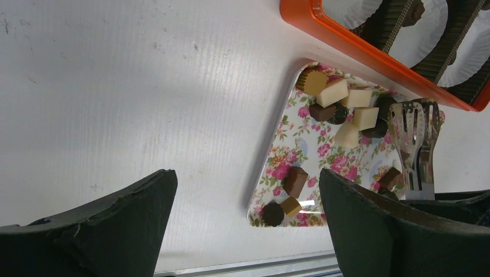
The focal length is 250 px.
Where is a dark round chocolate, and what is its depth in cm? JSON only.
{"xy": [273, 213], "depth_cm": 32.4}
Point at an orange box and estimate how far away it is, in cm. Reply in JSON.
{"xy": [301, 11], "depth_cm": 21.2}
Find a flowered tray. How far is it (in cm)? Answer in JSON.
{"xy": [303, 147], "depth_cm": 31.7}
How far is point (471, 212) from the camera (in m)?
0.244
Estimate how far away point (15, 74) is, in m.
0.185
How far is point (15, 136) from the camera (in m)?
0.200
